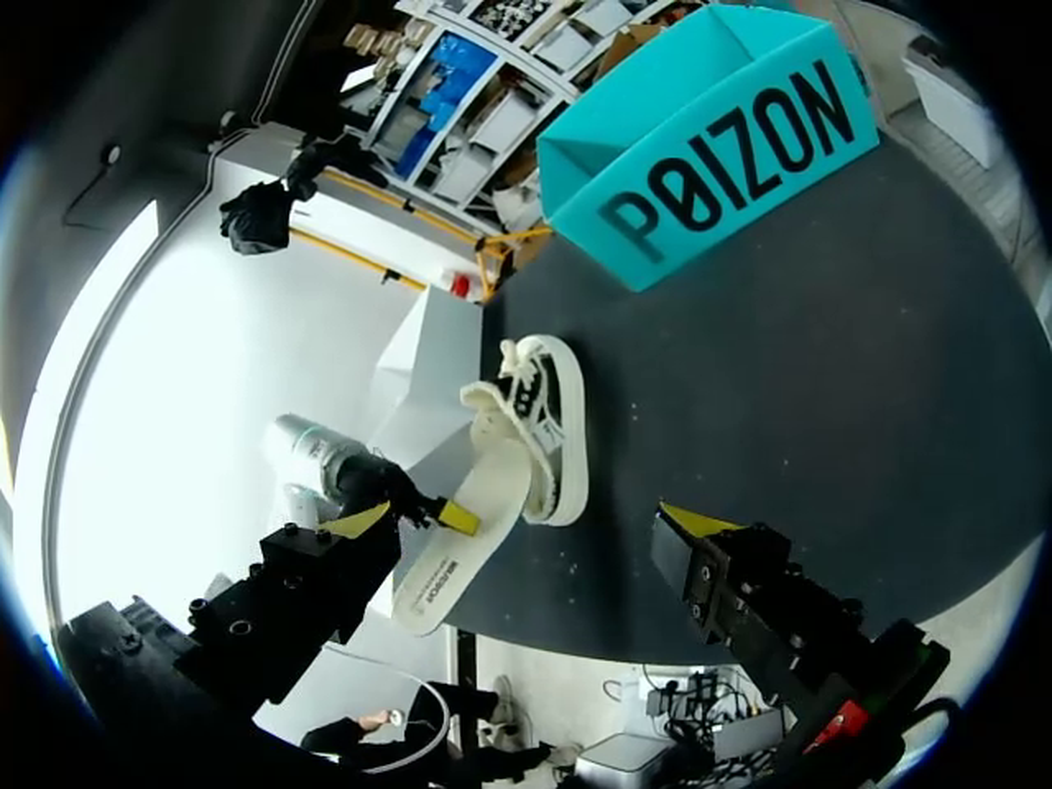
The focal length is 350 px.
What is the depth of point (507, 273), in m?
2.436
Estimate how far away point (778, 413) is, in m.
0.231
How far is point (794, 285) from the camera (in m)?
0.239
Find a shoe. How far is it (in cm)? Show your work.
Location: (535, 401)
Edges: (472, 433), (584, 429)
Span in pixels = √((584 - 472)² + (433 - 429)²) = 112 px
Physical span ≈ 13.5 cm
Distance from the camera = focal length · physical span / span in pixels = 350 · 13.5 / 112 = 42.2 cm
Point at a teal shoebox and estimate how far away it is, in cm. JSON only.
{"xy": [641, 143], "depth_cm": 23.8}
